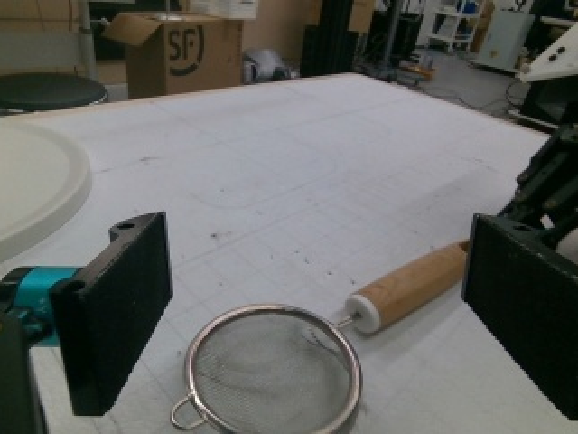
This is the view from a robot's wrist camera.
Question: Find the distance between the surface at (141, 268) and the camera.
Answer: 8.8 cm.

Question: Find the distance between the surface at (372, 46) and the camera.
Answer: 346.2 cm.

Question: Find the distance between the surface at (486, 306) and the camera.
Answer: 9.4 cm.

Question: Find the distance between the surface at (528, 272) and the camera.
Answer: 8.0 cm.

Question: Find the distance between the surface at (313, 382) and the camera.
Answer: 17.0 cm.

Question: Find the distance between the surface at (459, 174) and the camera.
Answer: 38.5 cm.

